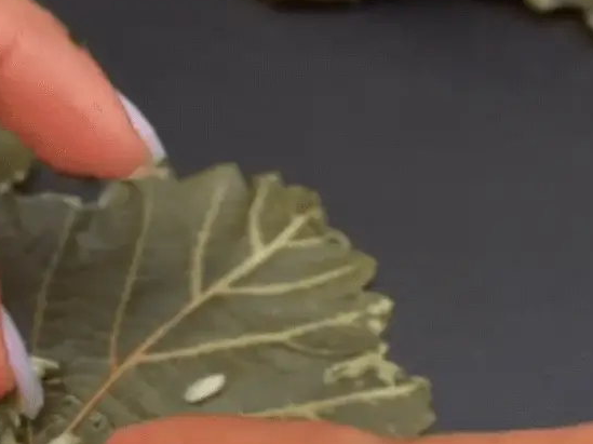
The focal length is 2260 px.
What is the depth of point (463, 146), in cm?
30.3
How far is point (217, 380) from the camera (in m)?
0.268
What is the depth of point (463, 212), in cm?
29.7
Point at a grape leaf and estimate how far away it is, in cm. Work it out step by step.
Pixel: (197, 307)
Edges: (0, 263), (425, 386)
Size in the image = √((425 - 0)² + (386 - 263)²) = 442 px
Actual size ≈ 5.4 cm
Distance = focal length · actual size / size in the image = 2260 · 5.4 / 442 = 27.6 cm
